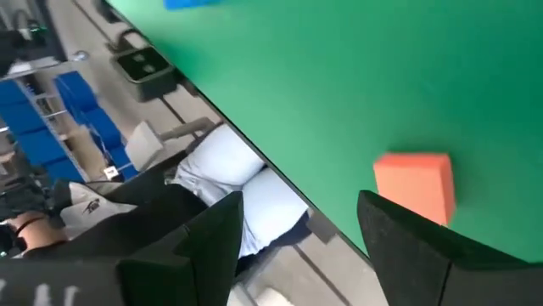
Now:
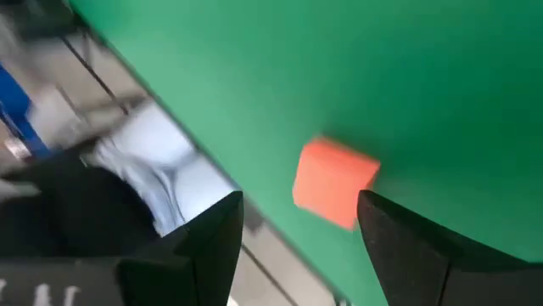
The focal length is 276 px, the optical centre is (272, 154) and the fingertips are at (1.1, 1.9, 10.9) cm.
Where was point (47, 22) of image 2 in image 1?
[154, 77]
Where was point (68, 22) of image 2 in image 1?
[171, 78]
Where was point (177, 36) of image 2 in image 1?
[255, 77]
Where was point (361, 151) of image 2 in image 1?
[429, 151]
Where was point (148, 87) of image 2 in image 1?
[226, 119]
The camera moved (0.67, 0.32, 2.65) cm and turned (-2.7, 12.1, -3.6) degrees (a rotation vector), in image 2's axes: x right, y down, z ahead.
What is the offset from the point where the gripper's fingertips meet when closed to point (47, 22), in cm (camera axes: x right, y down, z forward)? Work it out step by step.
In image 1: (154, 77)
Lens distortion: small, but the parallax is too slight for a reliable depth
Depth ≈ 20.8 cm
Right of the camera ≈ -17.2 cm
Down from the camera ≈ -10.1 cm
From the fingertips = (right, down, depth) − fingertips = (-17.2, -10.1, 20.8) − (1.1, 1.9, 10.9) = (-18.3, -12.0, 9.9) cm
Between the fingers? no
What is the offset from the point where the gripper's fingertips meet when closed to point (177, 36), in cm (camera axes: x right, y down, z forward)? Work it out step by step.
In image 1: (255, 77)
Lens distortion: small
Corrected for the turn = (255, 77) rotated by (2.7, -12.1, 3.6) degrees = (200, 57)
Shift in x = 200 − 177 = 23 px
Pixels from centre = 200 − 272 = -72 px
Depth = (focal length × move right − pixels from centre × move ahead) / shift = (276 × 0.67 − (-72) × 2.65) / 23 = (184.92 − (-190.8)) / 23 = 375.72 / 23 = 16.3 cm
Right of the camera = (x − centre x) × depth / focal length = (177 − 272) × 16.3 / 276 = -5.6 cm
Down from the camera = (y − centre y) × depth / focal length = (36 − 154) × 16.3 / 276 = -7.0 cm
From the fingertips = (right, down, depth) − fingertips = (-5.6, -7.0, 16.3) − (1.1, 1.9, 10.9) = (-6.7, -8.9, 5.4) cm
Between the fingers? no
